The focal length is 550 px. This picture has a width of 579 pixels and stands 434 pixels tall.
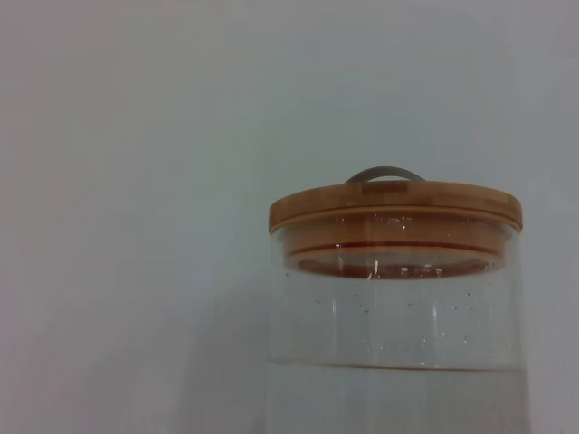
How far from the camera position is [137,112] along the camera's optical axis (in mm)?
449

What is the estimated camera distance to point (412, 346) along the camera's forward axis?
0.937ft

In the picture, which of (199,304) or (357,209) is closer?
(357,209)

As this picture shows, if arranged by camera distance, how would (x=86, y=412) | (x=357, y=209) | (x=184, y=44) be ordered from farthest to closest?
(x=184, y=44)
(x=86, y=412)
(x=357, y=209)

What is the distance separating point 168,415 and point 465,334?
226 mm

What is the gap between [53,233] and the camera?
0.418 meters

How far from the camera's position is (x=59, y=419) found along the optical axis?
0.391 m

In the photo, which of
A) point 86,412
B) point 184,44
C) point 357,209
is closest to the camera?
point 357,209

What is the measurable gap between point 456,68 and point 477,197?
11.02 inches

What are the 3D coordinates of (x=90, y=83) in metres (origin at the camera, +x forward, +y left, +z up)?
(0.447, 0.155, 0.110)

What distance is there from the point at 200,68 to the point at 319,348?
27.5cm

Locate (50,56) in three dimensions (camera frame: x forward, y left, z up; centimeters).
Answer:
(44.8, 18.8, 13.2)

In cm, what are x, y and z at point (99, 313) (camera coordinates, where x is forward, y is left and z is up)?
(41.1, 13.6, -6.9)

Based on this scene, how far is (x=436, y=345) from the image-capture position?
0.946 ft

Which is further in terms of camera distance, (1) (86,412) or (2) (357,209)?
(1) (86,412)

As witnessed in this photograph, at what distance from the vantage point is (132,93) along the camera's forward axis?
451mm

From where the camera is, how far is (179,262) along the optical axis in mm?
429

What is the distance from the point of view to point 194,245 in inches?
17.09

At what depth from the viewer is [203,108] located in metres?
0.461

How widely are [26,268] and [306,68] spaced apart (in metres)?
0.280

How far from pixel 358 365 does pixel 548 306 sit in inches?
12.82

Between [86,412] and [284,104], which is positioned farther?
[284,104]

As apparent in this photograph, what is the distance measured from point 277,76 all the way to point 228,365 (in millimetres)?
246
